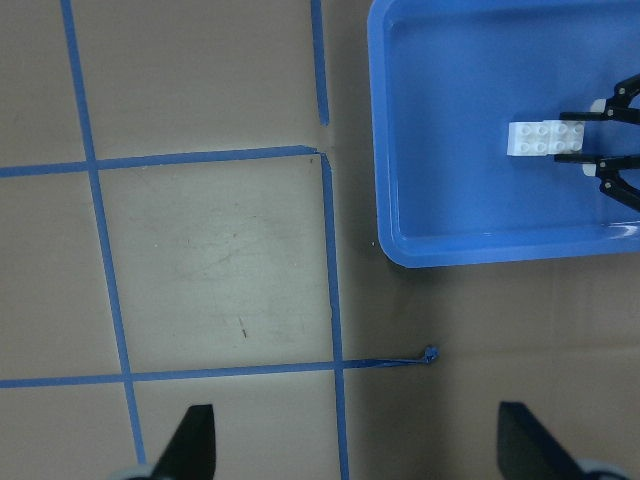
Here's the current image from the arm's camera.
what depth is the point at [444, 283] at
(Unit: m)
0.502
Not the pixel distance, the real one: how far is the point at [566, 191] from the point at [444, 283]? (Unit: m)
0.156
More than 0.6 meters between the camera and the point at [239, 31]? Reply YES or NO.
NO
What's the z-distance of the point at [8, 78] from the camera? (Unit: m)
0.461
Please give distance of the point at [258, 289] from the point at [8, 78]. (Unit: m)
0.328
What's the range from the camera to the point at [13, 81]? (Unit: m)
0.461
